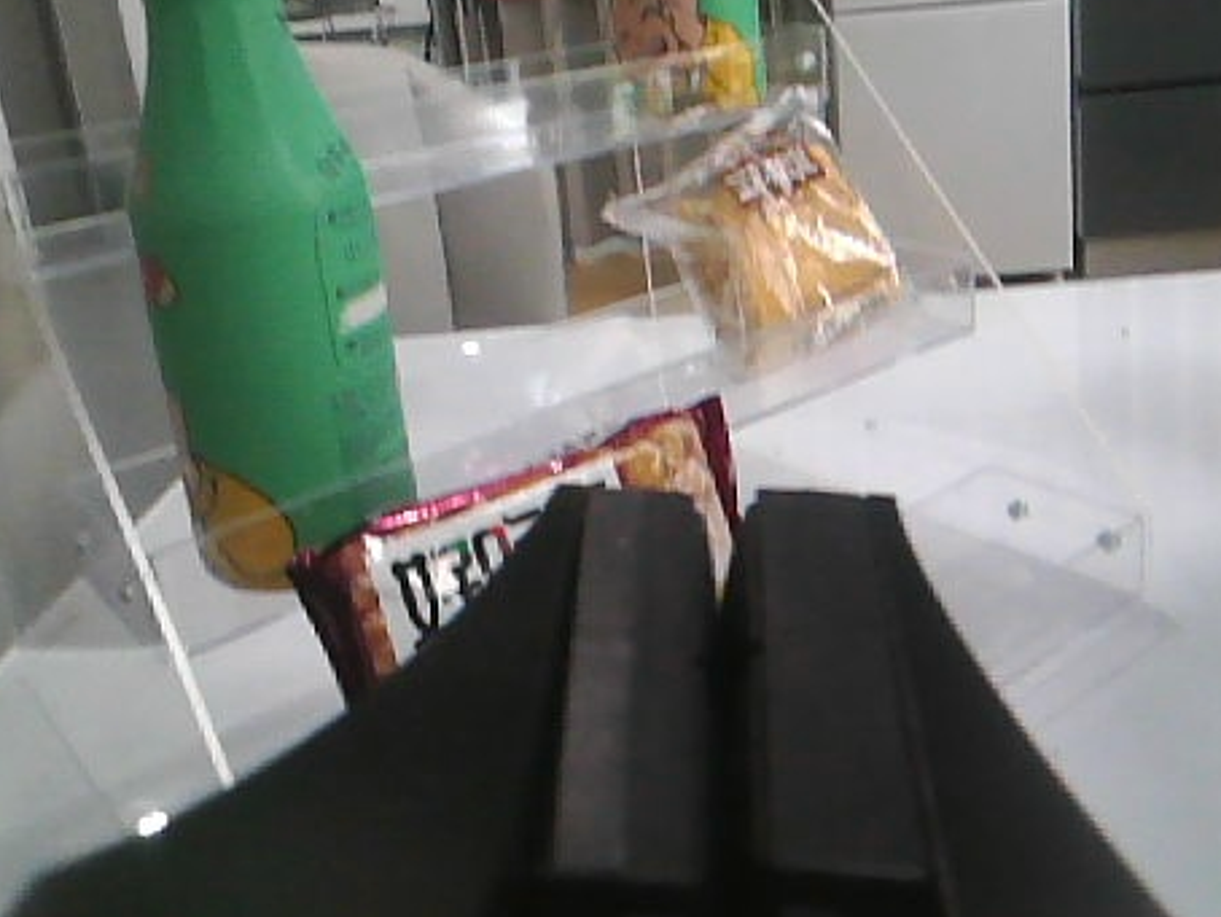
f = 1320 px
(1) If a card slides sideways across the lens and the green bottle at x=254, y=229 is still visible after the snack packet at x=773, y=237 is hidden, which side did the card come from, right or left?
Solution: right
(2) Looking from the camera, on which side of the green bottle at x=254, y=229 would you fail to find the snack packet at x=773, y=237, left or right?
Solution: left
